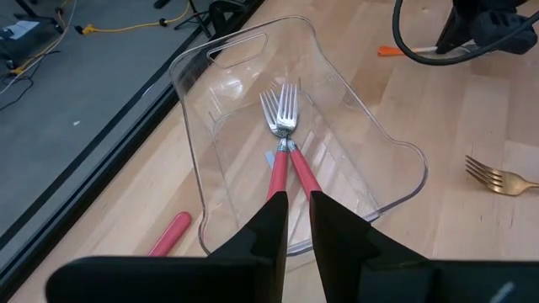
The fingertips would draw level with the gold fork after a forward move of 5.9 in.
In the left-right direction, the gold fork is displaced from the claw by 8.8 in right.
